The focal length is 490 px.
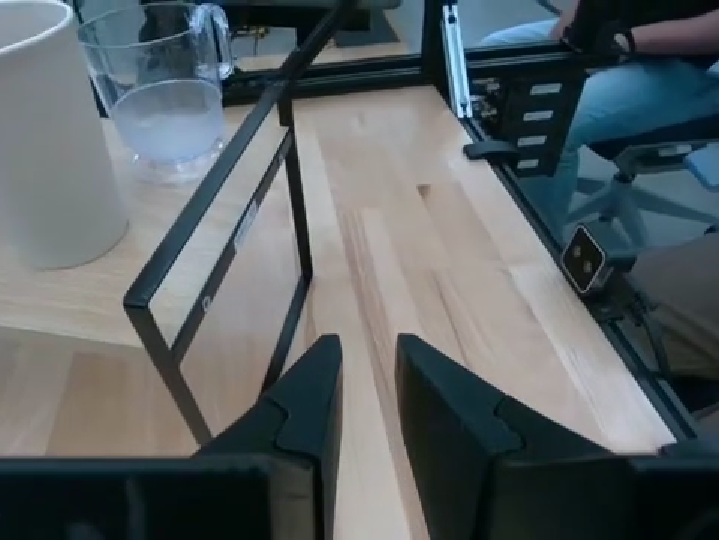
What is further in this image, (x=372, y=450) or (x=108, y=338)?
(x=372, y=450)

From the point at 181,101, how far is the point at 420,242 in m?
0.270

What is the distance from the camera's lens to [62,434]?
33.0cm

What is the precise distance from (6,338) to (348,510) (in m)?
0.214

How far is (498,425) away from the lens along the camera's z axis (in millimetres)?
66

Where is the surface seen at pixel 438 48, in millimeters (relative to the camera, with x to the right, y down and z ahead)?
(113, -323, 720)

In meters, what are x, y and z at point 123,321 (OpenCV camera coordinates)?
(-0.107, 0.023, 0.212)

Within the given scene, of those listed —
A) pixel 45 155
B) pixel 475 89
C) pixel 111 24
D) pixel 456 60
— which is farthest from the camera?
pixel 475 89

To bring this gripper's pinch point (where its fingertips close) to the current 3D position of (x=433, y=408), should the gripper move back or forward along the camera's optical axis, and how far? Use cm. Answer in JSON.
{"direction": "back", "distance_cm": 3.1}

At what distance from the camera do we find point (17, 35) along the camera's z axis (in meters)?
0.209

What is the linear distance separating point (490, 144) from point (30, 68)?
524 mm

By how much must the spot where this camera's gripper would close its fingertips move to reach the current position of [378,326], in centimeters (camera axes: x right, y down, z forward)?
(1.3, 2.6, 29.5)

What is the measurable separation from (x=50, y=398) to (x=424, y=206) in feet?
1.278

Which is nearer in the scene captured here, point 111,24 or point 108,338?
point 108,338

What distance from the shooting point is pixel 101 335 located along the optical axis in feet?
0.676

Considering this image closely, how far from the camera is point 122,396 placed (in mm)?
354

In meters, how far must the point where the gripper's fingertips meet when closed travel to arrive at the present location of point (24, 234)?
0.197

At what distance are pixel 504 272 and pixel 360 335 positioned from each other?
0.150 meters

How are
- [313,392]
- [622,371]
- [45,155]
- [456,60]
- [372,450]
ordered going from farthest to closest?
[456,60] > [622,371] > [372,450] > [45,155] > [313,392]

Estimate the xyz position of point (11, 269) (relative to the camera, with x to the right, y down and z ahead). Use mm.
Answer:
(-181, 0, 238)

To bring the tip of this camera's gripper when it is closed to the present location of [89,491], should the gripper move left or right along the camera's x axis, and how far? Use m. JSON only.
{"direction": "left", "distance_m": 0.022}

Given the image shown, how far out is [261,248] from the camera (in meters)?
0.477

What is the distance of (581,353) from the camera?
386 mm

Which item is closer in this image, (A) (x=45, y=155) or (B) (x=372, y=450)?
(A) (x=45, y=155)

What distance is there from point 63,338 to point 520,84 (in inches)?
30.18

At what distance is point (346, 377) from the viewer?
0.368 meters

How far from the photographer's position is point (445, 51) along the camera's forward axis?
70.4cm
